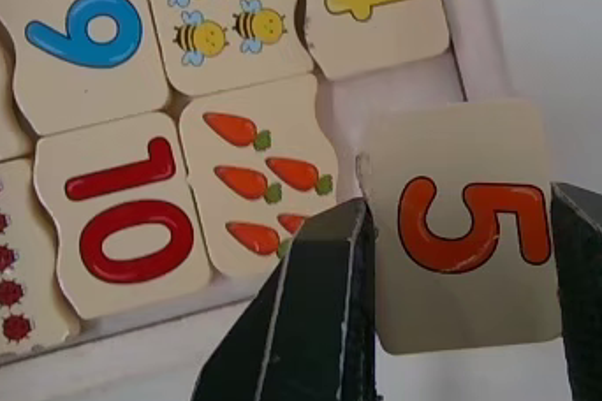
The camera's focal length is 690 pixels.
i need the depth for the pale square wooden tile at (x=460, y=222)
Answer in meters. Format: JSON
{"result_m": 0.095}

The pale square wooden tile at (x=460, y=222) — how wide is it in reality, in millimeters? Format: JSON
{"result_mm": 24}

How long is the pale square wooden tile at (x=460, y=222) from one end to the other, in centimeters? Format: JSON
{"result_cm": 3.5}

